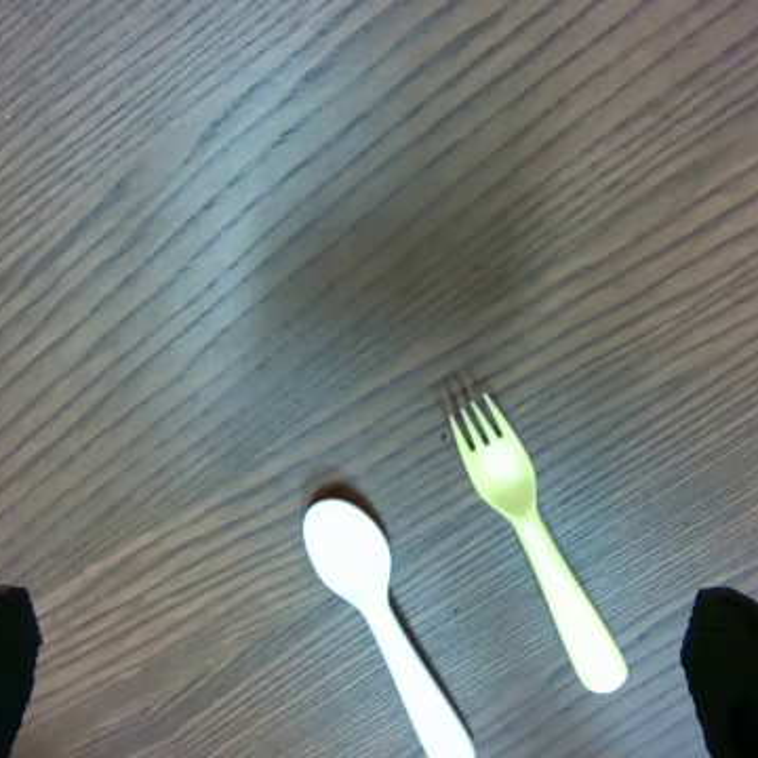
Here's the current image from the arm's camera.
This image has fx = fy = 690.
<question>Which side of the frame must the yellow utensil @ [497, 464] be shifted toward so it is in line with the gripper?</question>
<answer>left</answer>
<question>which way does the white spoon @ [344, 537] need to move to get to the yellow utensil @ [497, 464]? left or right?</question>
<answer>right</answer>
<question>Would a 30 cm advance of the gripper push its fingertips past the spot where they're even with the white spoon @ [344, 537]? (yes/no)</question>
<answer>yes</answer>
